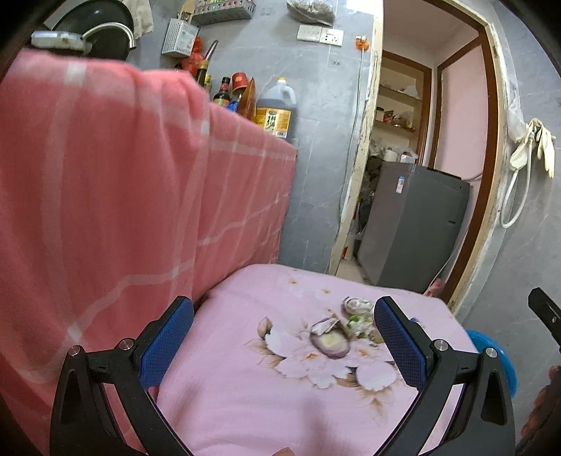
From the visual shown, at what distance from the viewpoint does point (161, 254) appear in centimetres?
12.7

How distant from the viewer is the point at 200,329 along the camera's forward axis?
0.226m

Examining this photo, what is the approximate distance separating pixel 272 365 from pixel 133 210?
0.634 feet

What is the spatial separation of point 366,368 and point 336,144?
673mm

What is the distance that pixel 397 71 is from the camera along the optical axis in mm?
1465

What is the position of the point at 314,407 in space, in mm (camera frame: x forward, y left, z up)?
(153, -31, -160)

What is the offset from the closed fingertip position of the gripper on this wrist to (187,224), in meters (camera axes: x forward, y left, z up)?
(0.019, 0.070, 0.044)

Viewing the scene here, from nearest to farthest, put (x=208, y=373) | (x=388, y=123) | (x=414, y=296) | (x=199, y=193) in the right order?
(x=199, y=193)
(x=208, y=373)
(x=414, y=296)
(x=388, y=123)

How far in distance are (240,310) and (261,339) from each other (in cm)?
5.3

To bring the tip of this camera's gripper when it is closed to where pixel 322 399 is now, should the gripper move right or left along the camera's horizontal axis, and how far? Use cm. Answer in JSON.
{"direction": "right", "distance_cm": 4.0}

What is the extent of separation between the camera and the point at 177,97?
0.299 ft

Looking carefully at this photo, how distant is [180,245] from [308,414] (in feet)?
0.606

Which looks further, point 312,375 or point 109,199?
point 312,375

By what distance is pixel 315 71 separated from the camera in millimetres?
591

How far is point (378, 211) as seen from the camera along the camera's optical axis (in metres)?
1.361

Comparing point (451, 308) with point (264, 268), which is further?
point (451, 308)

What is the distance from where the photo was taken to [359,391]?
0.169m

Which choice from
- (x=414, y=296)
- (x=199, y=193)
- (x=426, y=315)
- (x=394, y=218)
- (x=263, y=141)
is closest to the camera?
(x=199, y=193)

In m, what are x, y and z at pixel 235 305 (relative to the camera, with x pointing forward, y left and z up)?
(0.271, 0.061, -0.092)

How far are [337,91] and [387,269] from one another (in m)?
1.002

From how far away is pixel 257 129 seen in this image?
24.7 cm

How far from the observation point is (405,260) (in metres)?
1.128

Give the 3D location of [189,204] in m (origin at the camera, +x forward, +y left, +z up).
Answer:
(0.141, 0.065, 0.023)

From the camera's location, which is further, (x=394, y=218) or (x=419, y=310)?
(x=394, y=218)

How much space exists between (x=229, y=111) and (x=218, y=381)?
0.828 feet

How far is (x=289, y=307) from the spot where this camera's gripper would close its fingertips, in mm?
177

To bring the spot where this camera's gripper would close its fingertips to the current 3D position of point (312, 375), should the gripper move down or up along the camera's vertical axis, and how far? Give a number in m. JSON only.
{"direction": "down", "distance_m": 0.110}
